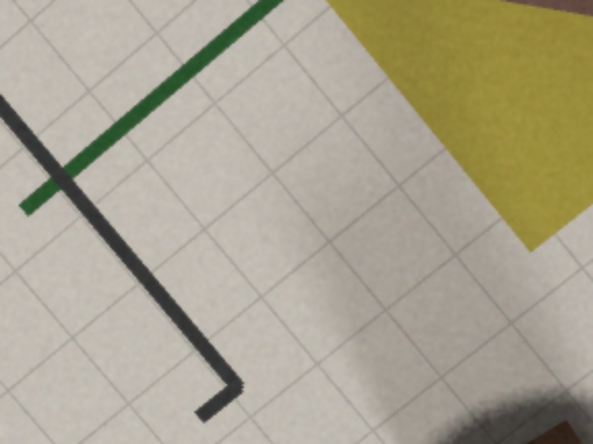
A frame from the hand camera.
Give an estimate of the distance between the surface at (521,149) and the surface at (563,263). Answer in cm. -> Approximately 2.2 cm.
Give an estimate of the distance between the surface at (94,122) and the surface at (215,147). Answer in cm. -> Approximately 2.2 cm.
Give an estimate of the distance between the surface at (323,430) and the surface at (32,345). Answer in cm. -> Approximately 5.6 cm.
